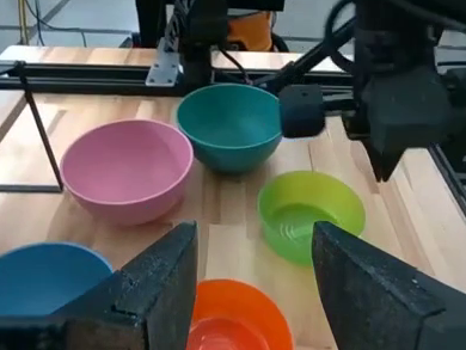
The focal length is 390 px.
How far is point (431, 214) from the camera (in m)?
0.483
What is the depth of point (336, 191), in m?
0.469
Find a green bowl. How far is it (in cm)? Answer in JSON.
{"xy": [306, 197], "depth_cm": 48.6}
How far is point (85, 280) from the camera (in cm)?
35.7
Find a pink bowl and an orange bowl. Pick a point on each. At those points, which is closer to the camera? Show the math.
Pink bowl: pixel (126, 164), depth ≈ 50.0 cm
Orange bowl: pixel (239, 349), depth ≈ 35.4 cm
Depths: 35.4 < 50.0
Answer: orange bowl
